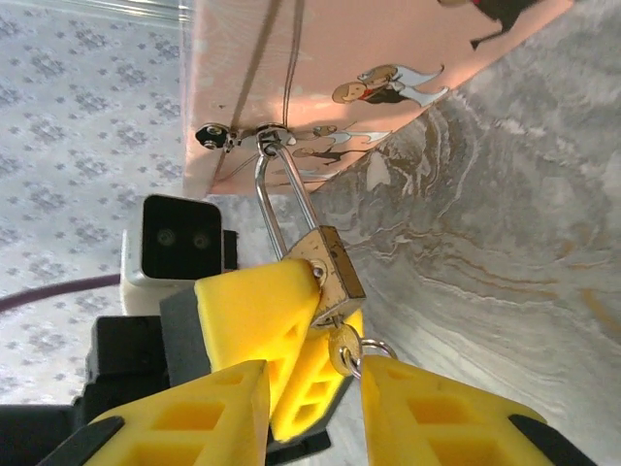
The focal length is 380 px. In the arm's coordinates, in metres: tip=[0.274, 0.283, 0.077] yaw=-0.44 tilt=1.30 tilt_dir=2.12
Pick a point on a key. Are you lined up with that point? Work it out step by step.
Key: at (342, 354)
Going straight down, the gripper lands at: (503, 356)
Error right in the picture: about -0.024 m
Error up in the picture: about 0.000 m
Picture right, in the arm's axes = (cos(yaw), sin(yaw)) = (cos(-0.44), sin(-0.44)) = (0.905, -0.426)
Picture up, in the arm's axes = (-sin(yaw), cos(yaw)) = (0.426, 0.905)
Move = error right * picture right + error up * picture up = -0.024 * (0.905, -0.426) + 0.000 * (0.426, 0.905) = (-0.022, 0.010) m
New position = tip + move = (0.274, 0.283) + (-0.022, 0.010) = (0.252, 0.293) m
Distance to move = sqrt((-0.022)^2 + 0.010^2) = 0.024 m
Lined up (within 0.02 m)? 0.024 >= 0.02, so no
